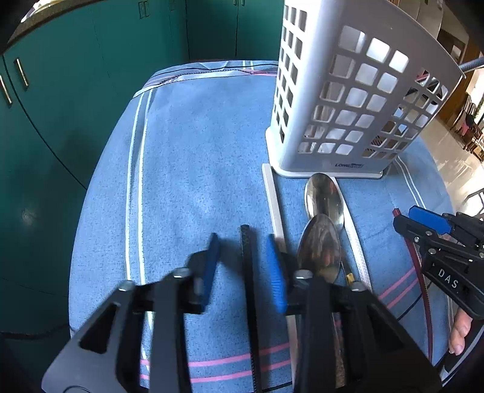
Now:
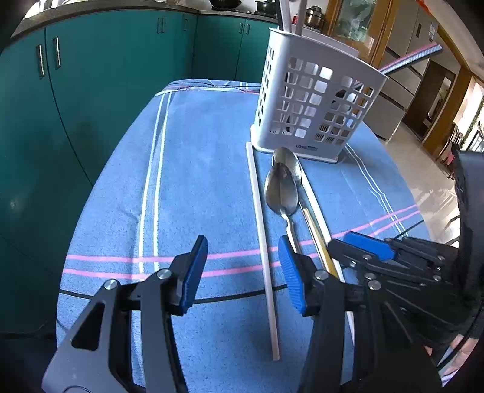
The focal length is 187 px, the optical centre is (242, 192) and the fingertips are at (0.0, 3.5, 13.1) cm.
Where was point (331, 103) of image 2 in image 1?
[396, 109]
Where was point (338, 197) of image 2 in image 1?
[386, 235]
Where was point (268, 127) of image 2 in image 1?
[297, 145]
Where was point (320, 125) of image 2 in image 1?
[373, 139]
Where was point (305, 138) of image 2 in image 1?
[349, 154]
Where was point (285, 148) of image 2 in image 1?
[322, 176]
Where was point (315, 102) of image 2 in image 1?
[375, 108]
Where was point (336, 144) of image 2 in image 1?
[387, 159]
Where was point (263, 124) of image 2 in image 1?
[288, 141]
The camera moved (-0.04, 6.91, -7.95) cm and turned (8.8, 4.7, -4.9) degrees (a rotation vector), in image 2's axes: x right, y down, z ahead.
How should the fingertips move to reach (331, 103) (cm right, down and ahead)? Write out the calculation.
Match in image 1: (396, 109)
Lens distortion: large, but it mostly cancels out here
Without the rotation = (396, 109) rotated by (-8.8, -4.7, 4.9) degrees = (370, 156)
Disparity in y = 156 - 103 = 53 px
Pixels from centre = 156 - 192 = -36 px
Depth = (focal length * move down - pixels from centre * move ahead) / disparity = (187 * 6.91 - (-36) * (-7.95)) / 53 = (1292.17 - 286.2) / 53 = 1005.97 / 53 = 19.0 cm
Right of the camera ~ 10.9 cm
Down from the camera ~ -10.9 cm
Offset = (right, down, depth) - fingertips = (10.9, -10.9, 19.0) - (0.0, 3.5, 13.1) = (10.9, -14.4, 5.9) cm
If I closed now, would that point be between the fingertips? no
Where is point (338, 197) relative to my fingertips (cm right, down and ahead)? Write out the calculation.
Match in image 1: (386, 235)
Lens distortion: too large to triangulate
Depth by eye ~ 21.7 cm
Right of the camera ~ 12.4 cm
Down from the camera ~ 0.7 cm
Offset = (right, down, depth) - fingertips = (12.4, 0.7, 21.7) - (0.0, 3.5, 13.1) = (12.4, -2.8, 8.6) cm
If I closed now, would that point be between the fingertips? no
